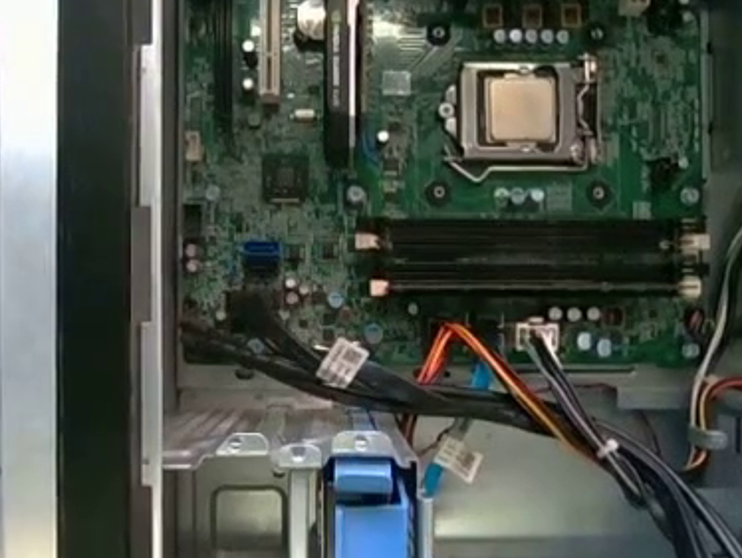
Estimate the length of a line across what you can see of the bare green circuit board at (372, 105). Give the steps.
Physical span ≈ 24.5 cm
Edge pixels: (183, 105), (701, 105)
Apparent span = 701 − 183 = 518 px
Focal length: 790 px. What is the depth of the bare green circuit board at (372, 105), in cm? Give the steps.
Distance from the camera = focal length × physical span / apparent span = 790 × 24.5 / 518 = 37.4 cm
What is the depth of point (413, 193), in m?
0.367
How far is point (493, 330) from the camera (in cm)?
35.7
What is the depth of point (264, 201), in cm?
36.6
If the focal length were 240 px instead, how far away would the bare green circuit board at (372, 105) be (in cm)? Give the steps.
Distance from the camera = focal length × physical span / apparent span = 240 × 24.5 / 518 = 11.4 cm
